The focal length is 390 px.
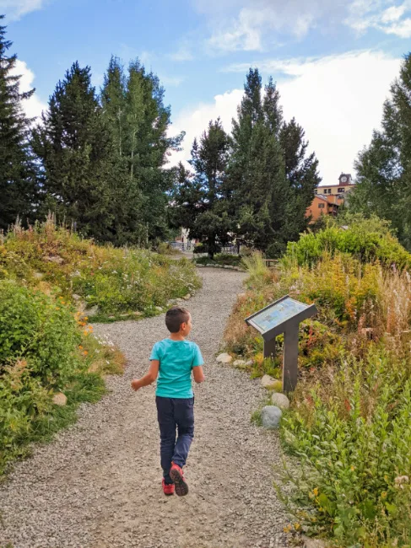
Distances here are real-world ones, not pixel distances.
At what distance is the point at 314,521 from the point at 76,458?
83.8 inches

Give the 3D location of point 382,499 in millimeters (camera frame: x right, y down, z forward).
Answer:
(1048, 1335, 2303)

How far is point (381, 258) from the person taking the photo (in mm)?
10383

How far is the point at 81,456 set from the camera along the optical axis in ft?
11.5

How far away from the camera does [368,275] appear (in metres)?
6.97

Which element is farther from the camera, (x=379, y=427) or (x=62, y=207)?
(x=62, y=207)

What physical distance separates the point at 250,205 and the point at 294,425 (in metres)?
18.4

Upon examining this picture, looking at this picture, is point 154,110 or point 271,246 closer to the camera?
point 271,246

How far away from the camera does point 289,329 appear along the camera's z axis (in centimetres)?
430

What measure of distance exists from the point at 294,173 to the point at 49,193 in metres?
19.7

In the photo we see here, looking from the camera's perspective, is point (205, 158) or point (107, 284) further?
point (205, 158)

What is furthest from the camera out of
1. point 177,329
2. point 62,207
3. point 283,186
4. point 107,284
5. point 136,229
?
point 283,186

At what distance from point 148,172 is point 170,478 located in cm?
2463

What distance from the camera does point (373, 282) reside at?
21.2 ft

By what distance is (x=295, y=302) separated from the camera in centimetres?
471

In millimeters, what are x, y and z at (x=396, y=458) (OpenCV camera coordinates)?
(1164, 1126, 2377)

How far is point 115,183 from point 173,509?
1751 centimetres

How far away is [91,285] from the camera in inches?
389

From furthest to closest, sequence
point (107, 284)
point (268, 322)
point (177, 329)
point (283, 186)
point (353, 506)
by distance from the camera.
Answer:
point (283, 186) > point (107, 284) > point (268, 322) > point (177, 329) > point (353, 506)

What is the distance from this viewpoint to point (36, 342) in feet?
13.3

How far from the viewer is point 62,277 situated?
976 centimetres

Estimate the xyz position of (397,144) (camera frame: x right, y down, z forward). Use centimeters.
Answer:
(1547, -1041, 3130)

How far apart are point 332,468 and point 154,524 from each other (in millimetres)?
1233
